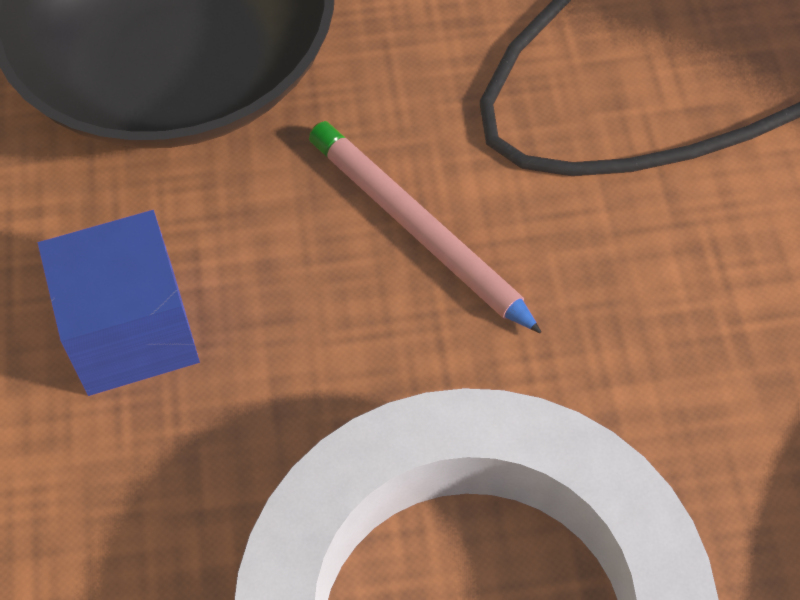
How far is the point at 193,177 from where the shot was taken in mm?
413

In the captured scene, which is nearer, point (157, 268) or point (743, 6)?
point (157, 268)

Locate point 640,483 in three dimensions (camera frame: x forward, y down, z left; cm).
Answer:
(33.5, 4.5, -5.9)

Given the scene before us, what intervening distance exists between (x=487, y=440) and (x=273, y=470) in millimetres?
61

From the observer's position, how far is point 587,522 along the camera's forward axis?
0.341 m

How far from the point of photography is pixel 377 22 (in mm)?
443

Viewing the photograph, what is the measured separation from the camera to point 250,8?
440 millimetres

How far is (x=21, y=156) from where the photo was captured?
41.9cm

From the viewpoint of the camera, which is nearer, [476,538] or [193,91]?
[476,538]

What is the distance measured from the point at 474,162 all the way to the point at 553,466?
0.114 m

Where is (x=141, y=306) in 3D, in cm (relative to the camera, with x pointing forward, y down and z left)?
(35.4, 0.2, 6.7)

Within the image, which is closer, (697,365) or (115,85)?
(697,365)

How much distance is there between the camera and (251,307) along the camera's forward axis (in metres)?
0.390

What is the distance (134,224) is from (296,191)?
60 millimetres

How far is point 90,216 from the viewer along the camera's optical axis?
407 mm

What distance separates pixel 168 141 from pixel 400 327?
0.085 meters

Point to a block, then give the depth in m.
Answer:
(117,303), 0.355 m

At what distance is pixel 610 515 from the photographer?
0.331 meters
